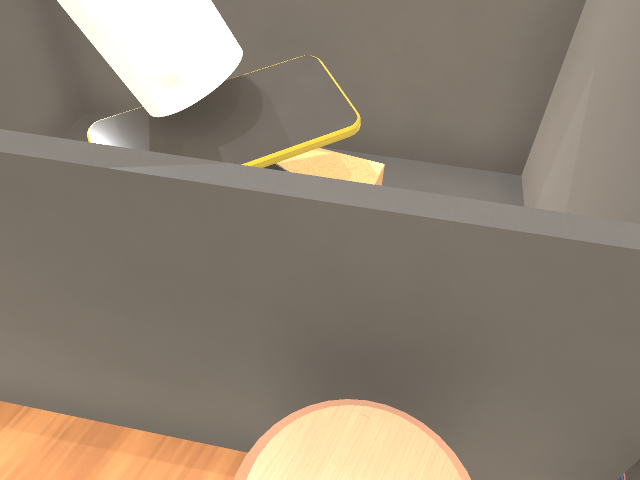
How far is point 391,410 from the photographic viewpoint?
0.520ft

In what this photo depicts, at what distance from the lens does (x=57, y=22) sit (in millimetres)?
410

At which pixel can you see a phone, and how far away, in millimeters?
[245,118], 332 millimeters

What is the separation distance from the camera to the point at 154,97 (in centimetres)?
30.4

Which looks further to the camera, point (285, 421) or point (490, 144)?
point (490, 144)

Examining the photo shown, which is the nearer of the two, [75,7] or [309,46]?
[75,7]

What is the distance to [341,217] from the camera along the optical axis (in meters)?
0.149

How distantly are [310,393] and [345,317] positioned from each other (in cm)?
5.4

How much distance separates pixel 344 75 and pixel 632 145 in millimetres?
214

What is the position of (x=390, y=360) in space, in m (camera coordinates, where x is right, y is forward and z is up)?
(0.024, 0.191, -0.042)

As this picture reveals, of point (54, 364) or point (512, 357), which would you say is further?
point (54, 364)

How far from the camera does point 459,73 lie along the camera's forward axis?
37.7cm

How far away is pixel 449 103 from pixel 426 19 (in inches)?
2.49

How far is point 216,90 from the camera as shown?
34.6cm

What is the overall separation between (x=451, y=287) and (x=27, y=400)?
230 millimetres

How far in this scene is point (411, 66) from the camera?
0.380m

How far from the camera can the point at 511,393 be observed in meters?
0.191

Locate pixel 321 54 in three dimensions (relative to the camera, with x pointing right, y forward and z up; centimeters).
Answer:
(0.1, 38.7, 13.0)
